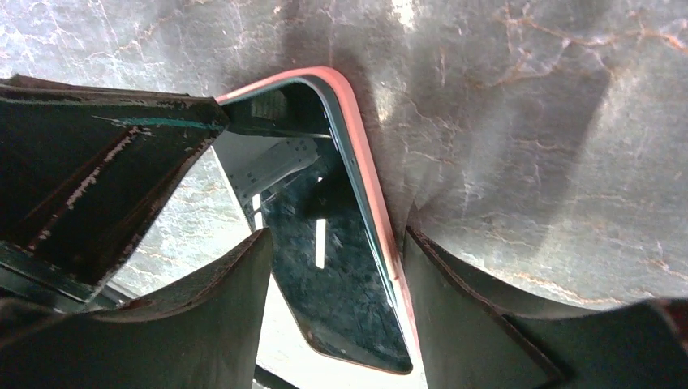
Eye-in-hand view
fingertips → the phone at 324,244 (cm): 1.3
